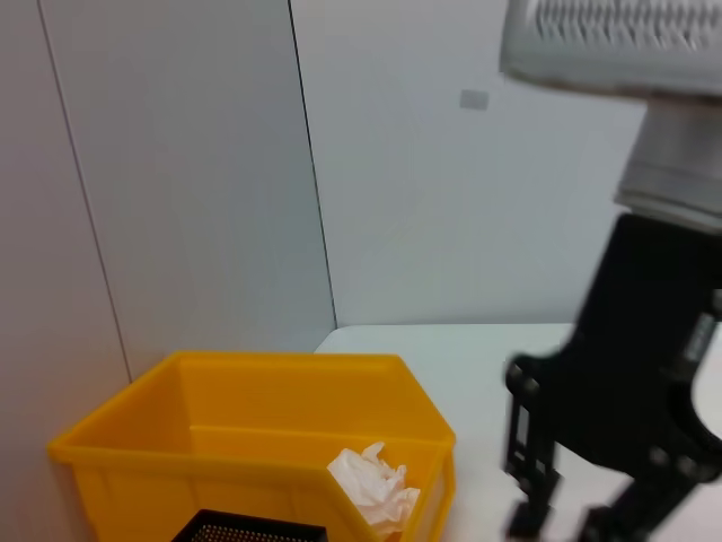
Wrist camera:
Query: Work out how much farther the trash can seen at 225,413 lies from the camera than the paper ball seen at 371,482 does. No need to be exact. Tell me briefly.
Result: Around 3 inches deeper.
Query: Looking at this photo, what's the depth of the spot at pixel 527,169? No need to be exact. Tell me briefly.
Result: The camera is 31 inches from the spot at pixel 527,169.
Query: Camera-wise, the spot at pixel 528,171 or the grey panelled wall seen at 170,168, which is closer? Tell me briefly.
Result: The grey panelled wall seen at 170,168.
Query: distance camera the spot at pixel 319,386
No need to be exact. Tell me briefly.
Result: About 20 inches from the camera.
